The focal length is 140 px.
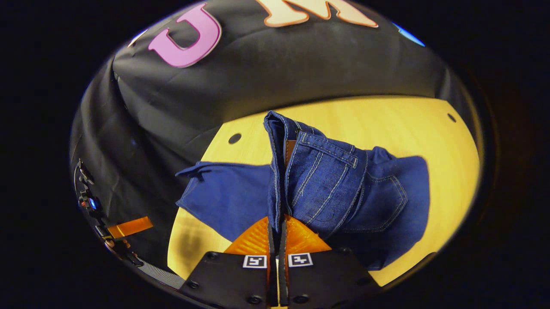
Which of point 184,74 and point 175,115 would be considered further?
point 175,115

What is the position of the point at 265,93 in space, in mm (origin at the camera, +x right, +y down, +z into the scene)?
(-23, -179, 303)

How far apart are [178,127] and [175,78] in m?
0.22

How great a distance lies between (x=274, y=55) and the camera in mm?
195

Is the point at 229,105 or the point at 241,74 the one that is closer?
the point at 241,74

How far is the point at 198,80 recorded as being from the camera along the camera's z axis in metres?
0.23

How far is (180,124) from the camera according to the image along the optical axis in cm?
37.4

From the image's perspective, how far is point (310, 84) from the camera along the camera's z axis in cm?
26.7

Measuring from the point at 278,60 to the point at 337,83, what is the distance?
150 millimetres

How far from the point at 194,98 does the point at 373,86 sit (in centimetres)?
46.9

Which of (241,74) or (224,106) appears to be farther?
(224,106)

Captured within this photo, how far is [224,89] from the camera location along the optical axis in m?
0.28

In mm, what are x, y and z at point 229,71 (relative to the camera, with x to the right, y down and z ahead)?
(-100, -212, 230)

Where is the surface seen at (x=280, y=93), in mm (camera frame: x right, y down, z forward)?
(12, -179, 301)

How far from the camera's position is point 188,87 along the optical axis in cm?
25.1

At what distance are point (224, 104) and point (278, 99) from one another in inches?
5.75

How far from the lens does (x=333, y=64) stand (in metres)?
0.21

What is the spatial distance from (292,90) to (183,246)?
481mm

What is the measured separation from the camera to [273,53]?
0.630 feet

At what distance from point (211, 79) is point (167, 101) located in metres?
0.17

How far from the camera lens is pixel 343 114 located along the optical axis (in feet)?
0.85
